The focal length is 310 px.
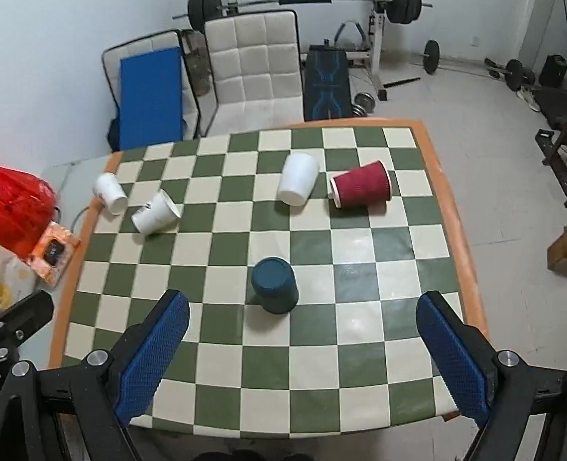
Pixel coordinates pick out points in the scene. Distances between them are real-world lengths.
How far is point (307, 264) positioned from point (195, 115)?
897 mm

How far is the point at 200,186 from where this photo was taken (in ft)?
2.407

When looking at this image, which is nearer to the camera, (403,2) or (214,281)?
(214,281)

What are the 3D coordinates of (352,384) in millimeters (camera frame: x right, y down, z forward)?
(116, 269, 475)

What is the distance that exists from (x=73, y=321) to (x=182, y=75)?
41.21 inches

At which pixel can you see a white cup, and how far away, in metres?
[299, 178], 0.637 metres

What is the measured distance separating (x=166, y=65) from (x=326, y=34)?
1178 millimetres

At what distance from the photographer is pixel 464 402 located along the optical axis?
7.1 cm

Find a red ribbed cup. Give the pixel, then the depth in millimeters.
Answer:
(361, 185), 602 millimeters

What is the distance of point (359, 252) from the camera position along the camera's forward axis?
1.976 ft

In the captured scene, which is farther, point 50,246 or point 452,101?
point 452,101

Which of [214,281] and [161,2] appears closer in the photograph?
[214,281]

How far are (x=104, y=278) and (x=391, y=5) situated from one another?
182.6 cm

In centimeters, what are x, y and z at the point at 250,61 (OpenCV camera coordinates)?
(-15.6, -75.2, 121.6)

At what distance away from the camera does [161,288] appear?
0.606m

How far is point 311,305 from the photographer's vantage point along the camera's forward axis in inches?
22.01

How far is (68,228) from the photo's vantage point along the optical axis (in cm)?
72.6

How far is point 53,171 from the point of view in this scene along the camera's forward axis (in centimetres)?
88.1

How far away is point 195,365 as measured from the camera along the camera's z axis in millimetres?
520
